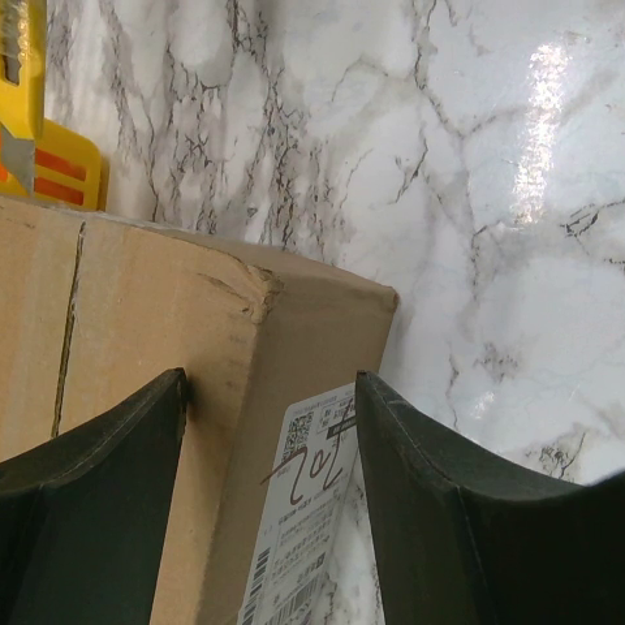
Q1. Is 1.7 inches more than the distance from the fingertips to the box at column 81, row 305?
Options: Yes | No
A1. No

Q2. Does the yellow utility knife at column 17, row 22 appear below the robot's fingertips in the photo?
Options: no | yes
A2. no

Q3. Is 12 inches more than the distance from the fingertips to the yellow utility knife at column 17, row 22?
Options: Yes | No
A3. Yes

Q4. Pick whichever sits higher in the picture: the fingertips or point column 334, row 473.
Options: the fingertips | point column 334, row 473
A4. the fingertips

